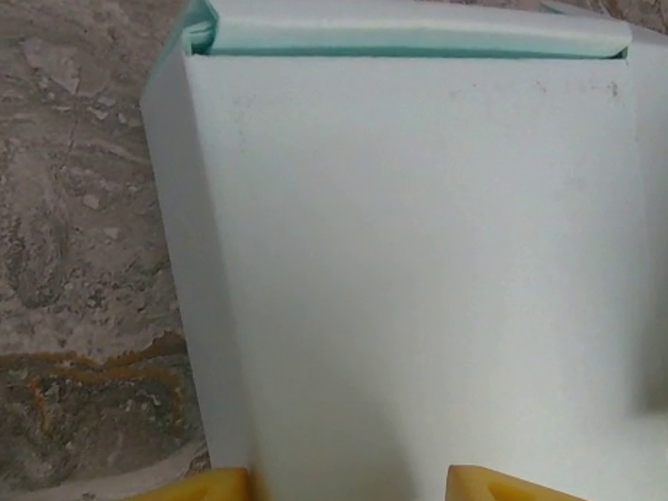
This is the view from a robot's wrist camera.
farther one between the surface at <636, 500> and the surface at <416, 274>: The surface at <636, 500>
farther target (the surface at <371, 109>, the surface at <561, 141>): The surface at <561, 141>
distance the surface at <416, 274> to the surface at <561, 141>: 5cm
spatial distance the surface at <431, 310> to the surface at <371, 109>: 3cm
